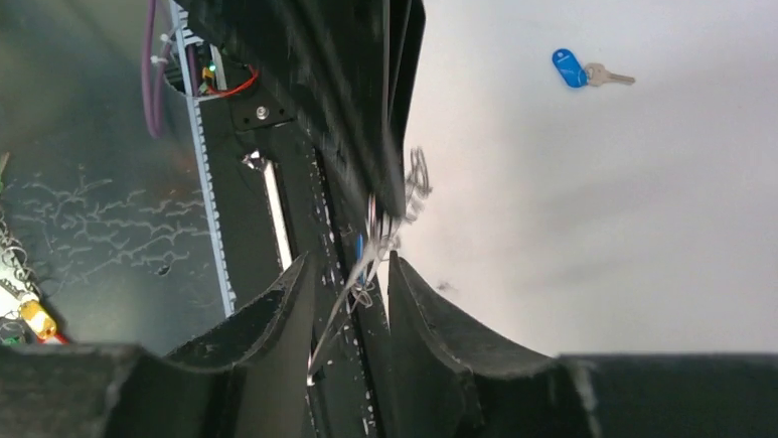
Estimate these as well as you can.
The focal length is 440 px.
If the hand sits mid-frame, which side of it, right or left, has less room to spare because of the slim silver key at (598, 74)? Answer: right
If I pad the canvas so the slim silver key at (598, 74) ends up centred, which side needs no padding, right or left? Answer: left
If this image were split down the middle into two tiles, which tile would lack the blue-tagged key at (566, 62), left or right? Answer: left
